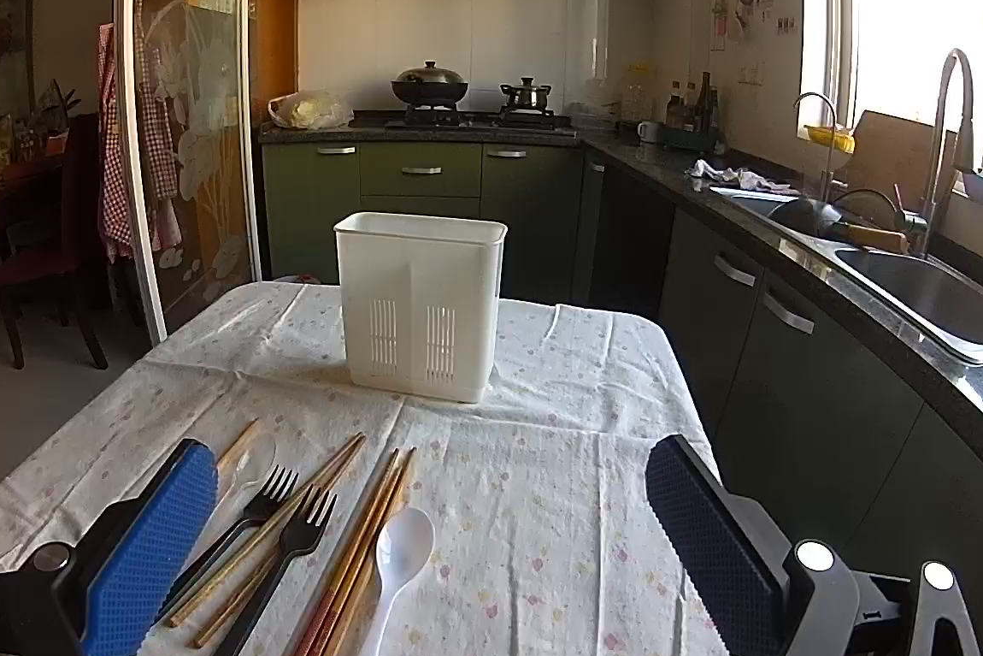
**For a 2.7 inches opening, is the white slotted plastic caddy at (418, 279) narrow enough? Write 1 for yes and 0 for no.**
0

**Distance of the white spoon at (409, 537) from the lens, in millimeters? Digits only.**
333

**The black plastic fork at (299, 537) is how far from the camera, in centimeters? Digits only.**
32.3

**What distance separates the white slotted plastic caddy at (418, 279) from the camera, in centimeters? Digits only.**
44.3

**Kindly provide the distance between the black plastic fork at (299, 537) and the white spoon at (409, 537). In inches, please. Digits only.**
2.9

